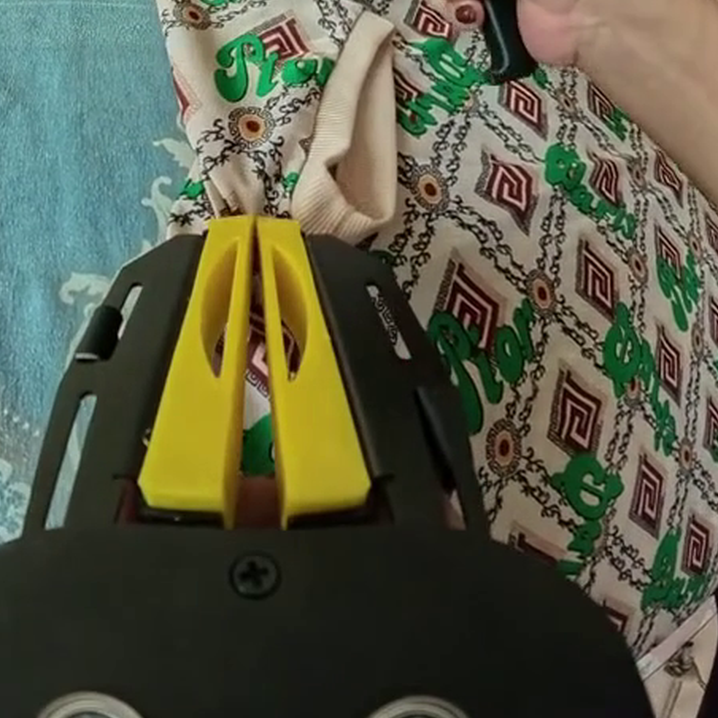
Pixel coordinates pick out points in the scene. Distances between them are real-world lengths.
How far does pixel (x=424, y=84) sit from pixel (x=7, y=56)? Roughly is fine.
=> Roughly 26 centimetres.
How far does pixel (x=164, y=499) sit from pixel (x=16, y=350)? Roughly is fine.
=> Roughly 13 centimetres.
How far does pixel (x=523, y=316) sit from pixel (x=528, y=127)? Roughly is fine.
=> Roughly 14 centimetres.
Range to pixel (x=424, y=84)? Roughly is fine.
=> That's 25 centimetres.
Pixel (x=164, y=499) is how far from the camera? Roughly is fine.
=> Roughly 6 centimetres from the viewpoint.
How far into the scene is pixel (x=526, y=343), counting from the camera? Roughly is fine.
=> 24 centimetres, roughly.
